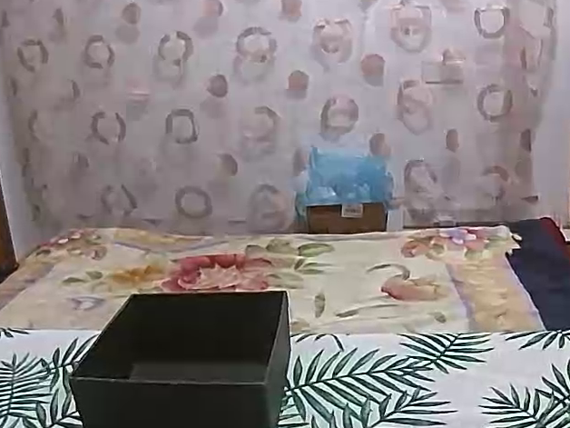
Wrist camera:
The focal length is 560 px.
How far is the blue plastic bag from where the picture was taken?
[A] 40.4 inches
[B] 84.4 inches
B
